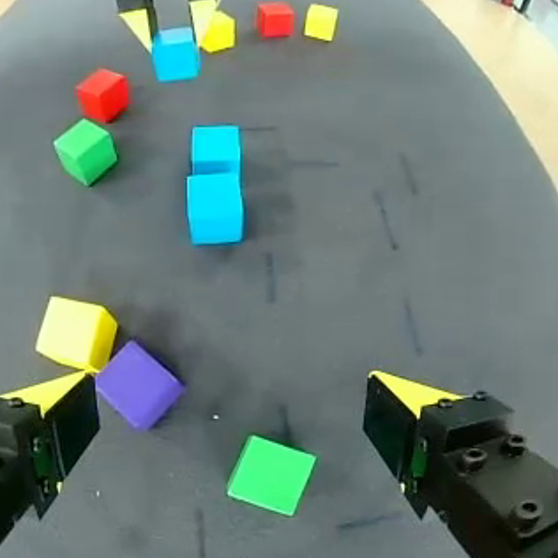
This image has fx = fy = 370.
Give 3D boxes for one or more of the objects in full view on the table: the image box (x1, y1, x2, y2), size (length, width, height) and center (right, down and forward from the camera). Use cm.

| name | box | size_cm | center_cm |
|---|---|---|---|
| green cube | [55, 120, 118, 185] | [3.3, 3.3, 2.9] | [-13.2, -8.4, 22.3] |

